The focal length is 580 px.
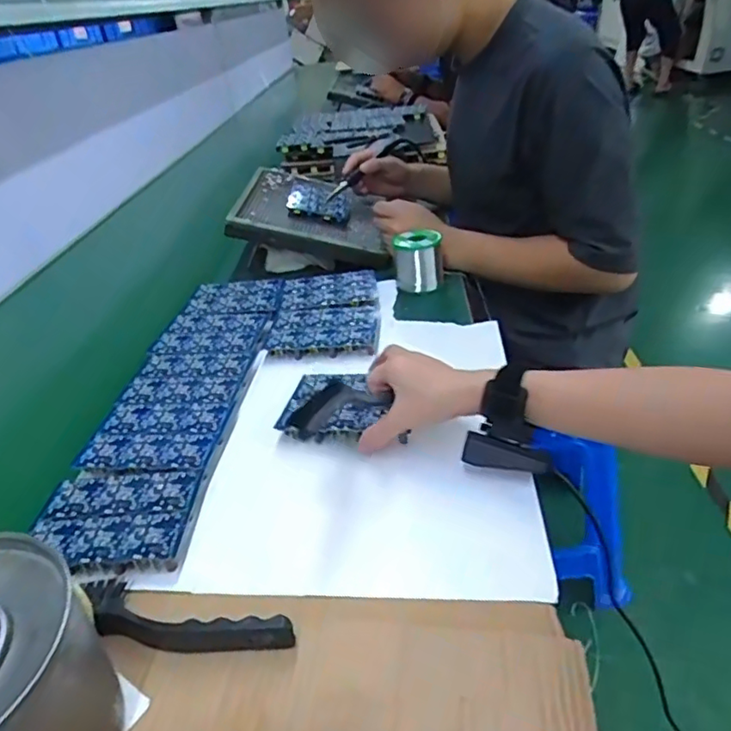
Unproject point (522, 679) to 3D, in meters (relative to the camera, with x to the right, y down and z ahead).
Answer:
(0.092, 0.184, 0.358)

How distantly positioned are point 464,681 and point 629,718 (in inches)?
36.73

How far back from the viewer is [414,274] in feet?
2.64

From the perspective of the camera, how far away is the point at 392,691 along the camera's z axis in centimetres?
35.9

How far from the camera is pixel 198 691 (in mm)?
374

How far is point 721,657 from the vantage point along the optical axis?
1.16 meters

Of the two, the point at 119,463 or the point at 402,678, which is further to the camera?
the point at 119,463

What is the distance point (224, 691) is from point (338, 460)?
21.5cm

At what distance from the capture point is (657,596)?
49.43 inches

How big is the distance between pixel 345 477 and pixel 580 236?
45.4 centimetres

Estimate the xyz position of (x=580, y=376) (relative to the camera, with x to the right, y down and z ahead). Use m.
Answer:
(0.164, 0.008, 0.452)

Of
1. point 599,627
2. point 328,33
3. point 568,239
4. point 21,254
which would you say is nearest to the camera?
point 568,239

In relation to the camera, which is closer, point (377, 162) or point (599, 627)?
point (377, 162)

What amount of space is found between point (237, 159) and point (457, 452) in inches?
53.84

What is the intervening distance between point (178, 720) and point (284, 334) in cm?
44.0

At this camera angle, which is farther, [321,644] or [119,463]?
[119,463]

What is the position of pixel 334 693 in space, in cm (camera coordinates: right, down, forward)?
(-1.9, 19.6, 36.1)

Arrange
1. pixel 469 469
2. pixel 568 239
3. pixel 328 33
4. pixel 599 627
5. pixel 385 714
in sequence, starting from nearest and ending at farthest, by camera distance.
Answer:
pixel 385 714 < pixel 469 469 < pixel 568 239 < pixel 328 33 < pixel 599 627

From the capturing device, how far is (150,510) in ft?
1.61

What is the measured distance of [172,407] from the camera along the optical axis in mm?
611

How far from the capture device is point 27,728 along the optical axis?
27.8 cm

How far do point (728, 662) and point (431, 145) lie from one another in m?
1.27

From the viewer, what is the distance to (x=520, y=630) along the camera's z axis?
0.38 m
